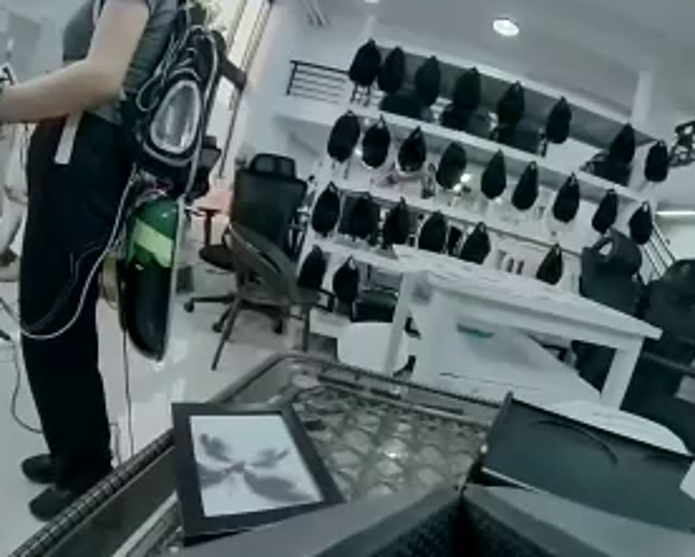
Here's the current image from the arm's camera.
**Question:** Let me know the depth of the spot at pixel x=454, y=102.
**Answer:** 193.7 centimeters or so.

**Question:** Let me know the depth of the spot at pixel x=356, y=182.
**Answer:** 208.9 centimeters or so.

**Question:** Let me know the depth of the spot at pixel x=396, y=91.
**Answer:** 200.8 centimeters or so.

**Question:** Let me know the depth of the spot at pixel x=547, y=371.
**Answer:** 92.9 centimeters or so.

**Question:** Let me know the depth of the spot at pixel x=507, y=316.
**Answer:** 72.3 centimeters or so.

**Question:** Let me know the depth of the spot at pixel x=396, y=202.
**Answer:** 205.1 centimeters or so.

